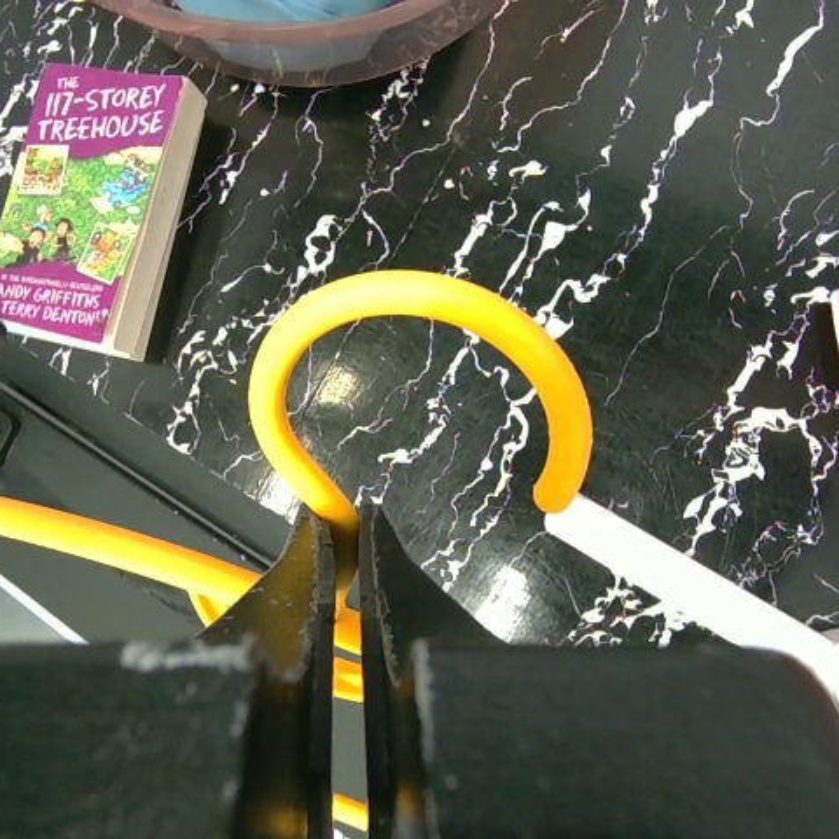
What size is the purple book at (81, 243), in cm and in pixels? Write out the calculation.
Physical span ≈ 20.1 cm
Edges: (58, 341), (124, 72)
Span in the image = sqrt((124 - 58)^2 + (341 - 72)^2) = 277 px
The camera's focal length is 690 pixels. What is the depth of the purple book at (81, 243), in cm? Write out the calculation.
Depth = focal length * physical span / span in the image = 690 * 20.1 / 277 = 50.1 cm
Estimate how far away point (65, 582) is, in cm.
51.6
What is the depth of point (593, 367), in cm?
43.2
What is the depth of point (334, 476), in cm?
47.2
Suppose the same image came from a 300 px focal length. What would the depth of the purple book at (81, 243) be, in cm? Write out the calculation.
Depth = focal length * physical span / span in the image = 300 * 20.1 / 277 = 21.8 cm
